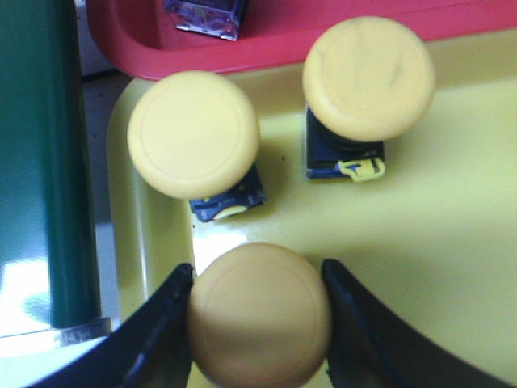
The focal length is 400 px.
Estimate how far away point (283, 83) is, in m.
0.178
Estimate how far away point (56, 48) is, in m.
0.133
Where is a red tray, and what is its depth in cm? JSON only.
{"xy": [133, 32], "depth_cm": 17.9}
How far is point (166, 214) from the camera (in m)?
0.174
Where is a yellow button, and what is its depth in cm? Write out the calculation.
Pixel: (192, 132)
Edges: (128, 134), (258, 134)
Span in pixels = 258 - 128 = 130 px
Real span ~ 3.8 cm
Distance from the camera = focal length * real span / span in pixels = 400 * 3.8 / 130 = 11.7 cm
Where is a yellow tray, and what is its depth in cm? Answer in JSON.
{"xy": [424, 234], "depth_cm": 18.1}
